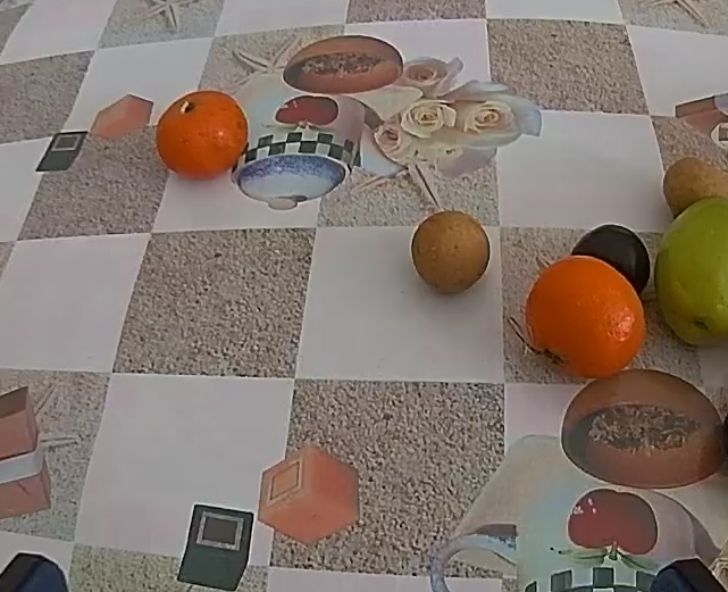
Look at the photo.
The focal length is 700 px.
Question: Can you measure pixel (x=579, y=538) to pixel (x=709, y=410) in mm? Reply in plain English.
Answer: Going straight from pixel (x=579, y=538) to pixel (x=709, y=410) covers 61 mm.

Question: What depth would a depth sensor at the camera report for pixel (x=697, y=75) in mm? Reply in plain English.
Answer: The z-distance from the camera to pixel (x=697, y=75) is 280 mm.

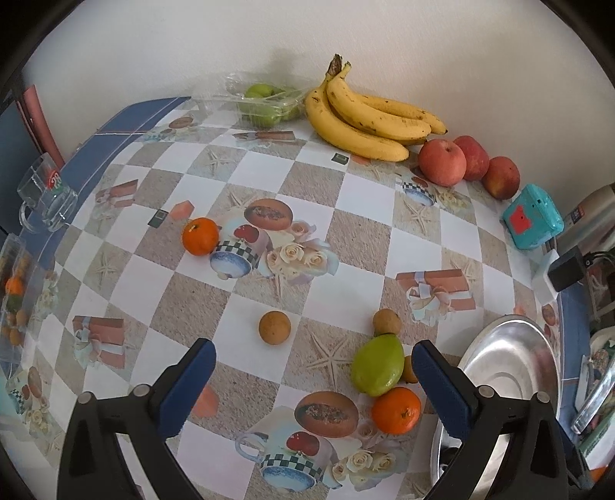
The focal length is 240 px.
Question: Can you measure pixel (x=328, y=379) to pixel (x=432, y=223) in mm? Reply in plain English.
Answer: Going straight from pixel (x=328, y=379) to pixel (x=432, y=223) covers 216 mm.

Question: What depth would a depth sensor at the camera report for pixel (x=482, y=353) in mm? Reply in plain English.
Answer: The z-distance from the camera to pixel (x=482, y=353) is 192 mm.

